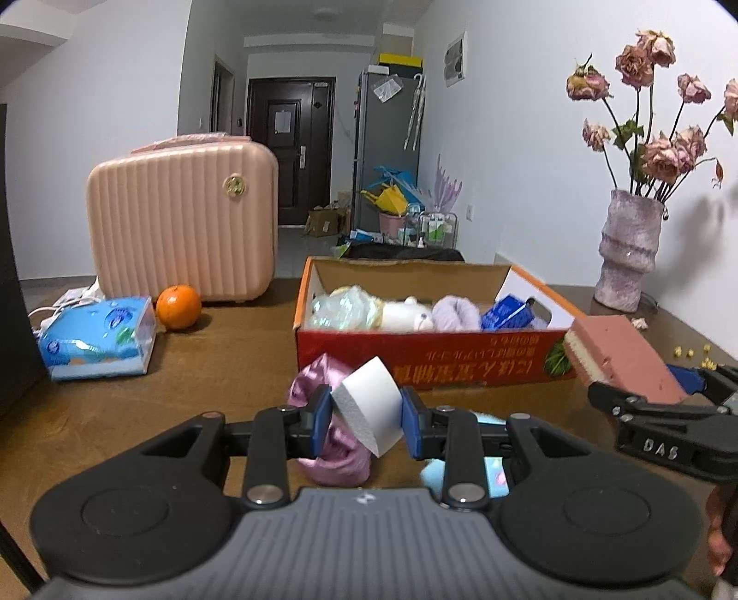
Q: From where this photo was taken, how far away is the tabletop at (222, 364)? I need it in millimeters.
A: Roughly 354 mm.
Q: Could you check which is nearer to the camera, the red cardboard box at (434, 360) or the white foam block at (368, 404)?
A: The white foam block is closer to the camera.
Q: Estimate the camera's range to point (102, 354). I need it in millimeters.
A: Around 280 mm.
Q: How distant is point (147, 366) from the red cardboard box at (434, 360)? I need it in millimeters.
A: Close to 308 mm.
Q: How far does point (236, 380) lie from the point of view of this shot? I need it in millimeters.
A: About 330 mm.
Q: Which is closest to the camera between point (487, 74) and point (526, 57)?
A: It looks like point (526, 57) is nearer.
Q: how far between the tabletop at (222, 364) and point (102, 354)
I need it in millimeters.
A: roughly 139 mm
